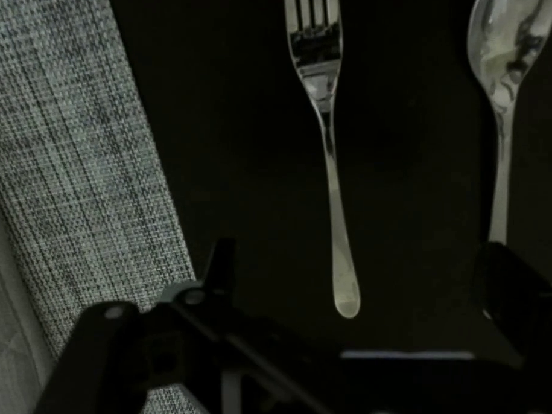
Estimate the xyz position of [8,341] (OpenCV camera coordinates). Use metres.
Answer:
(-0.148, 0.074, 0.243)

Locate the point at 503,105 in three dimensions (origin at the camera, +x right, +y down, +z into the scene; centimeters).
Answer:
(9.8, -4.3, 19.1)

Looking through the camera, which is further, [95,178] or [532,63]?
[95,178]

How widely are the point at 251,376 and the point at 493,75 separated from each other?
0.526ft

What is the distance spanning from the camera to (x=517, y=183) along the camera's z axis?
0.693 ft

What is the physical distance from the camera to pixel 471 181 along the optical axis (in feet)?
0.693

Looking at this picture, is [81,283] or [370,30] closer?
[370,30]

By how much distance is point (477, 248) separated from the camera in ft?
0.740

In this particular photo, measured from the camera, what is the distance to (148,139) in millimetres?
206

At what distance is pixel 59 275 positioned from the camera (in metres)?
0.236

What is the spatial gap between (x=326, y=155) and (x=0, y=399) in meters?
0.235

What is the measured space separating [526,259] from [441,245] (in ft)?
0.146

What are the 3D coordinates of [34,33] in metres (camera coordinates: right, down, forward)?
(-0.102, -0.073, 0.186)

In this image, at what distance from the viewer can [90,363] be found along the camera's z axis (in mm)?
89

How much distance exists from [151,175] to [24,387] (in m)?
0.152

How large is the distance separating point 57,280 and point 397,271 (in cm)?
18.2

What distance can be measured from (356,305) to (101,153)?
5.98 inches

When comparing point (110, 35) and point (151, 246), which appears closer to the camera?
point (110, 35)

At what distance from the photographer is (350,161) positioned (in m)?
0.209

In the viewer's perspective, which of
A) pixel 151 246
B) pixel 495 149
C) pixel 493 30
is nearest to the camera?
pixel 493 30

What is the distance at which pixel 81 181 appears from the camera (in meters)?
0.215

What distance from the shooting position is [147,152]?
208 mm

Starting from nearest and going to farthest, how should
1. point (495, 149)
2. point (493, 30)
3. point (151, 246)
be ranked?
point (493, 30)
point (495, 149)
point (151, 246)
